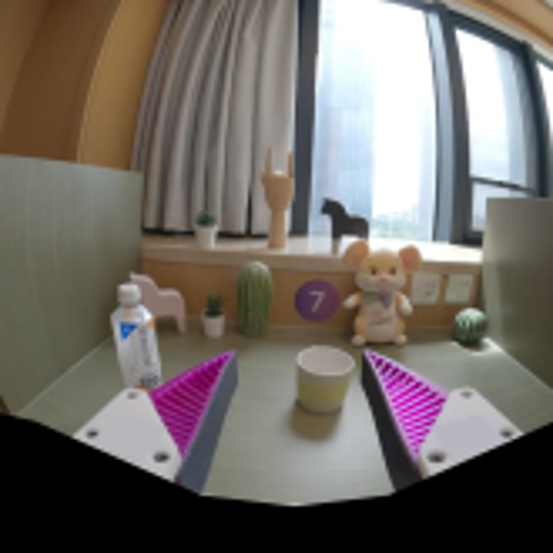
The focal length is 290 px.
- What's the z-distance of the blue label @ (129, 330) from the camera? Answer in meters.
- ~0.350 meters.
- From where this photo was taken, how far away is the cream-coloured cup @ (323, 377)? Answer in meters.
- ~0.424 meters.
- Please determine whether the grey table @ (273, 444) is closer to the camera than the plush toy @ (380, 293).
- Yep.
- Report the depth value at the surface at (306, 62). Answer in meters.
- ~1.045 meters.
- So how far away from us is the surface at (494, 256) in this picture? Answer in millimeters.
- ~637 millimeters.
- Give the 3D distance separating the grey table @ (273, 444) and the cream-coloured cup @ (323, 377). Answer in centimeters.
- ~13.0 centimeters.
